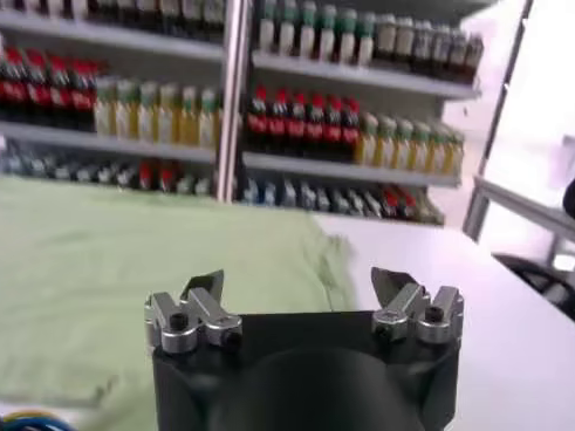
Question: Of the spot at pixel (144, 60) and the spot at pixel (508, 97), which one is farther from the camera?
Answer: From the camera's viewpoint, the farther of the spot at pixel (508, 97) and the spot at pixel (144, 60) is the spot at pixel (508, 97).

Question: Given the spot at pixel (124, 88) and the spot at pixel (570, 93), return the one farther from the camera.
Answer: Seen from the camera, of the spot at pixel (124, 88) and the spot at pixel (570, 93) the further one is the spot at pixel (570, 93).

Question: i need the depth for the spot at pixel (507, 144)
Report lengths in feet.
Answer: In this image, the depth of the spot at pixel (507, 144) is roughly 7.5 feet.

Question: the depth at the spot at pixel (569, 170) (feet)?
Answer: In camera coordinates, the spot at pixel (569, 170) has a depth of 7.7 feet.

